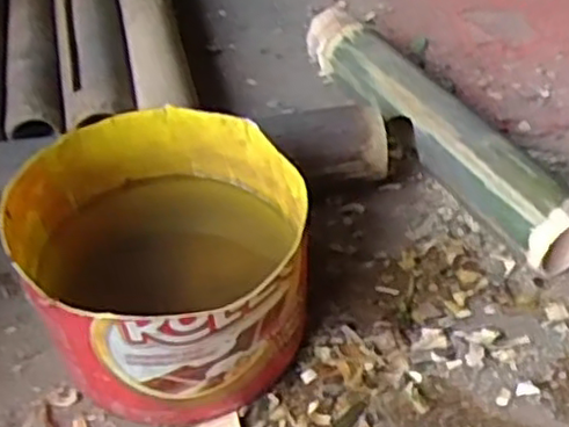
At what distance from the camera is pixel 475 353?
1.490ft

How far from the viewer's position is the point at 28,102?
565 mm

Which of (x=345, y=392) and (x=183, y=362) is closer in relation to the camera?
(x=183, y=362)

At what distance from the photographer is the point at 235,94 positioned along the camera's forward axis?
2.132 ft

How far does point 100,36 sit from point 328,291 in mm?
270

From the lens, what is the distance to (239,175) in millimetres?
487

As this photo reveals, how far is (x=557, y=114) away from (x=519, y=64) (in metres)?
0.063

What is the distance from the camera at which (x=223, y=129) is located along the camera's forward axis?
468 mm

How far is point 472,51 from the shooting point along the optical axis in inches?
25.74

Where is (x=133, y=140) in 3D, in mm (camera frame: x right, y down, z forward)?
(-89, -43, 481)

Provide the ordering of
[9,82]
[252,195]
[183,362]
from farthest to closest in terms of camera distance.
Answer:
[9,82], [252,195], [183,362]

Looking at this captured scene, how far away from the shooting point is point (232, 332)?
38.5cm

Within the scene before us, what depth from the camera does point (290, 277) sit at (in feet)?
1.310

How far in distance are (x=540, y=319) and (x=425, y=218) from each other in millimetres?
102

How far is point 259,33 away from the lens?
706 mm

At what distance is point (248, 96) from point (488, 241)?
0.761ft

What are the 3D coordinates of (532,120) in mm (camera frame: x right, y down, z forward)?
(184, -69, 596)

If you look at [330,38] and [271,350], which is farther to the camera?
[330,38]

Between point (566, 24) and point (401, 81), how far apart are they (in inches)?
8.07

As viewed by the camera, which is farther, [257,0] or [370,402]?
[257,0]

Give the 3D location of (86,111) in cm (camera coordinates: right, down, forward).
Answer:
(-13.7, -7.0, 56.4)

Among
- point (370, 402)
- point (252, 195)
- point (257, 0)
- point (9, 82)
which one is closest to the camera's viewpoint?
point (370, 402)

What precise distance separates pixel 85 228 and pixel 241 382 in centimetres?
13.9
